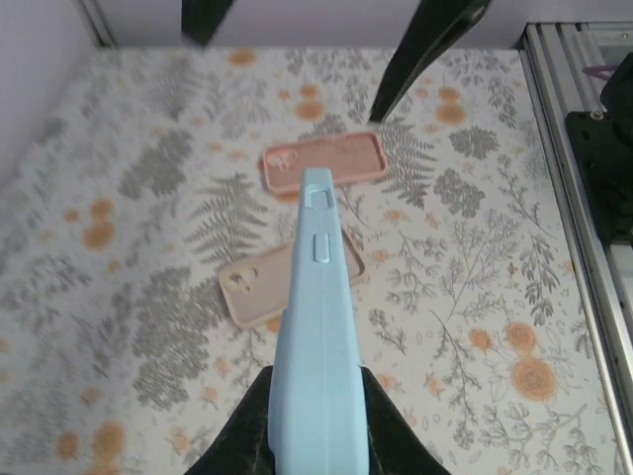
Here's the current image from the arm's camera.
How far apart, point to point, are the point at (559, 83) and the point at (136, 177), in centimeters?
roughly 60.0 centimeters
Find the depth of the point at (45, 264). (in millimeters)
The camera is 494 millimeters from the point at (45, 264).
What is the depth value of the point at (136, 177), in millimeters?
560 millimeters, roughly.
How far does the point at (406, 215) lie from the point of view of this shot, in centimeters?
Maybe 50.5 centimeters.
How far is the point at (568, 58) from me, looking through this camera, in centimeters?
It's about 64.0 centimeters away.
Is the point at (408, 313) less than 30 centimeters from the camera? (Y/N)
N
